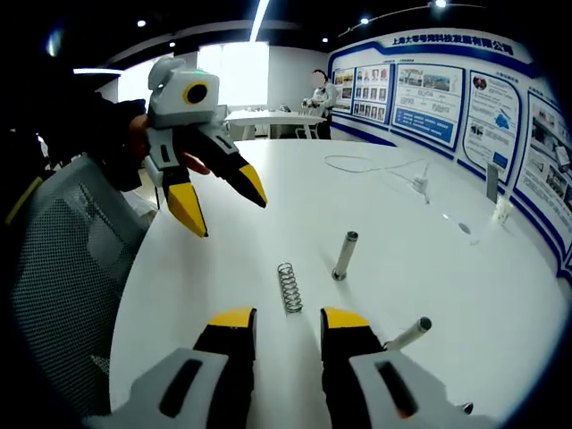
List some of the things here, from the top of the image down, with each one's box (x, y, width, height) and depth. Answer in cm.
blue white poster: [353, 64, 38, 59], 243.0 cm
blue white poster: [333, 68, 21, 46], 305.2 cm
white table: [225, 110, 100, 30], 184.5 cm
metal rod: [332, 231, 26, 50], 18.5 cm
metal spring: [277, 263, 26, 50], 16.6 cm
metal rod: [384, 317, 48, 33], 8.6 cm

